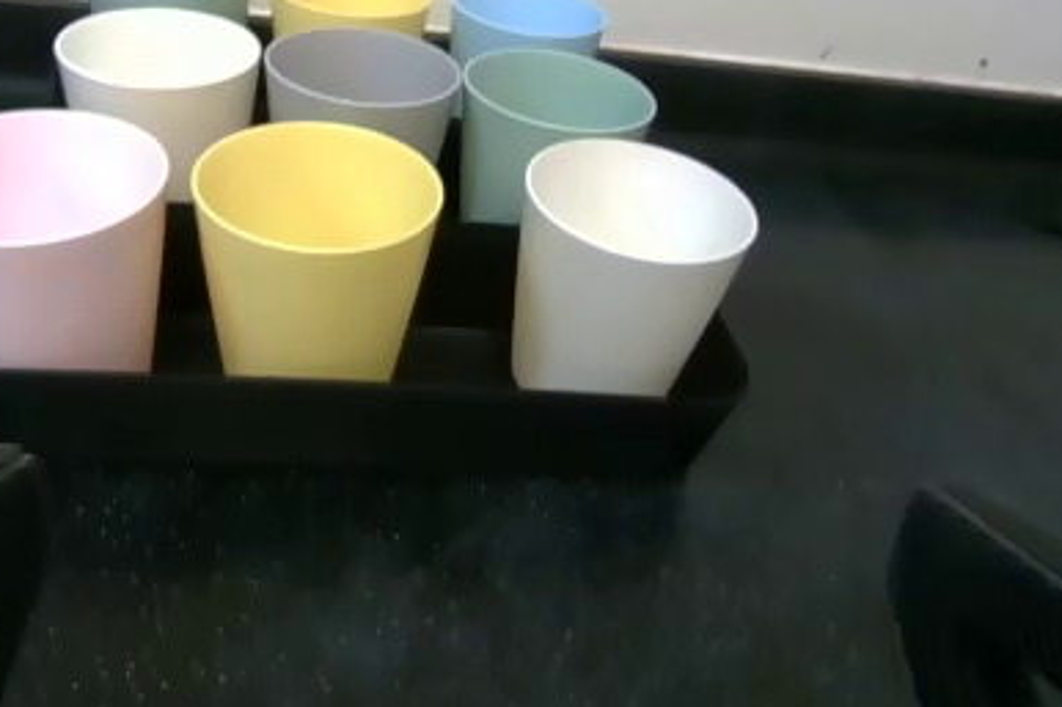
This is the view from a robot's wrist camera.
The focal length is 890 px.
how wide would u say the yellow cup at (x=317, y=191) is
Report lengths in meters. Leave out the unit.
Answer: 0.067
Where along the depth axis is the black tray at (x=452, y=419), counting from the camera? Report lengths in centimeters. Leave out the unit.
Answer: 28.7
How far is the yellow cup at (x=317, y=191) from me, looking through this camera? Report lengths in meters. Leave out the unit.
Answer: 0.318
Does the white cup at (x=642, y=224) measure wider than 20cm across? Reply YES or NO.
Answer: NO
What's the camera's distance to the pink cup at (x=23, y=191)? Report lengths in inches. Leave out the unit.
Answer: 11.4
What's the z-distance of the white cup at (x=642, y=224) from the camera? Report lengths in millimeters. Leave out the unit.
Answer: 326
